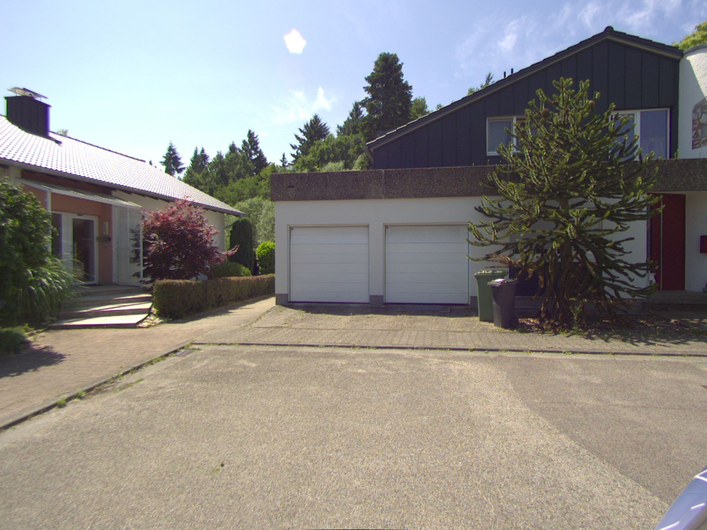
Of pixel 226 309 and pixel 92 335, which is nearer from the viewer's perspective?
pixel 92 335

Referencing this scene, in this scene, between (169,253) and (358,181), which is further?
(169,253)

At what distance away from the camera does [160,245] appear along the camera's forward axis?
1248cm

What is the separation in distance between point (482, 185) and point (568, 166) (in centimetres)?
258

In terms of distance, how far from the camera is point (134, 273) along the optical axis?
14.7 metres

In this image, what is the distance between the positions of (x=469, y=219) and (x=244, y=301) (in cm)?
883

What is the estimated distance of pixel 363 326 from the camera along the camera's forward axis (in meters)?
9.08

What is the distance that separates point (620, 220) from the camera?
905 centimetres

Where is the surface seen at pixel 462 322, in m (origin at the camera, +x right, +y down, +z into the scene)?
(2.32, 1.18, 9.31)

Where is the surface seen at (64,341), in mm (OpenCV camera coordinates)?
(-5176, 1312, 7910)

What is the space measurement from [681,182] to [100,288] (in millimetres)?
15290

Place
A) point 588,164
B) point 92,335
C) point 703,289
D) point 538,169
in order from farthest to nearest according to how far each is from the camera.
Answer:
point 703,289, point 588,164, point 538,169, point 92,335

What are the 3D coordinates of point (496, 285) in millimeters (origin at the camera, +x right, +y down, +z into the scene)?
(2919, 400, 8915)

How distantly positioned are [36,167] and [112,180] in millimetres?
3136

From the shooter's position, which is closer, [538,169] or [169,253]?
[538,169]

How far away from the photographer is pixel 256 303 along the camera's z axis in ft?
51.1

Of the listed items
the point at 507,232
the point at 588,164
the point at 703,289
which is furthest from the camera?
the point at 703,289

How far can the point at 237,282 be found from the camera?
49.9 feet

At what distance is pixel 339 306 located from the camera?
11764 millimetres

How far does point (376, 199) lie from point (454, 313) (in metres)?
3.60

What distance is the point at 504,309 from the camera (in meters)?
8.75

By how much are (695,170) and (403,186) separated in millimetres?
6908

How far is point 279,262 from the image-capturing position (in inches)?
488
